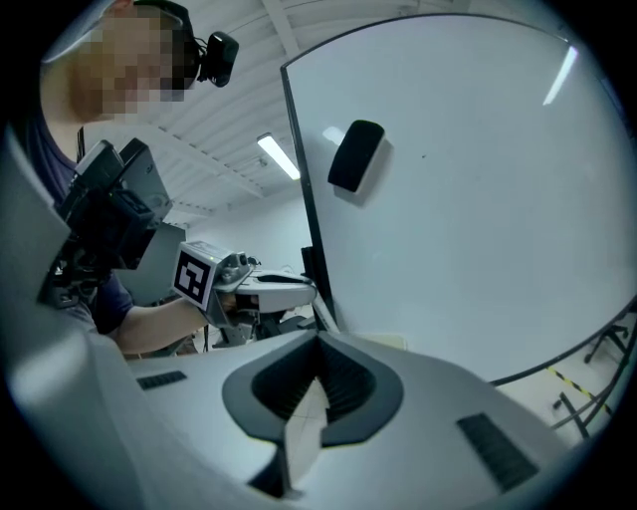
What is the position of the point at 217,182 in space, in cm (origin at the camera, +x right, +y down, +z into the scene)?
(-202.7, -143.0, 253.9)

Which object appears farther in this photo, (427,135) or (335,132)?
(335,132)

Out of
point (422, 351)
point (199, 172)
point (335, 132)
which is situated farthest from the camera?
point (199, 172)

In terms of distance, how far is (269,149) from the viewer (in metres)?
1.609

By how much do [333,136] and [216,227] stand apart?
4.503m

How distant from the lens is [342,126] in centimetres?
21.9

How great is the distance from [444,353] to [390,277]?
6.39 inches

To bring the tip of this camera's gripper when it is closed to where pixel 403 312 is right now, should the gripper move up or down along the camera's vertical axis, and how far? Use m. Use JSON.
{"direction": "down", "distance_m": 0.038}

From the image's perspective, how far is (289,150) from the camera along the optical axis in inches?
88.96

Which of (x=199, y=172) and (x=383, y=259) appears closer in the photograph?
(x=383, y=259)

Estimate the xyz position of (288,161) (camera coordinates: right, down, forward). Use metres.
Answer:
(-0.432, -1.333, 1.965)

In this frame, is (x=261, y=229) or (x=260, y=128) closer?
(x=260, y=128)

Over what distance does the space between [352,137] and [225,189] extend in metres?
3.652

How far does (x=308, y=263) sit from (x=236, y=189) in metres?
3.649

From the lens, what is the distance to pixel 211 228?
3719 millimetres

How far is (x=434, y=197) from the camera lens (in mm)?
172

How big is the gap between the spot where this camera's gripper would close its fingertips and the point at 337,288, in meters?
0.154

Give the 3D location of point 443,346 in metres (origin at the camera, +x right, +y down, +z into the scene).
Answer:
(0.200, 0.148, 0.175)

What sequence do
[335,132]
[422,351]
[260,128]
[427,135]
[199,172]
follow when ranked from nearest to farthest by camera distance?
[427,135]
[422,351]
[335,132]
[260,128]
[199,172]

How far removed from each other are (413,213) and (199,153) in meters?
2.739

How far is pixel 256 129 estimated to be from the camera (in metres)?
1.625

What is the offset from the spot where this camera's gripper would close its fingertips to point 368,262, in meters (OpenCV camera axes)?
(0.086, -0.039, 0.119)

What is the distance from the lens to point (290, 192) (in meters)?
3.280

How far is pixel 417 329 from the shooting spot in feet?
0.640

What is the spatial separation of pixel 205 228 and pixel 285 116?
378.9 cm

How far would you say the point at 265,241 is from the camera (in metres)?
3.385

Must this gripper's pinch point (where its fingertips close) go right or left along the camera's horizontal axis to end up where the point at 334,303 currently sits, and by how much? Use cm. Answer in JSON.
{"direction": "right", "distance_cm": 3.7}
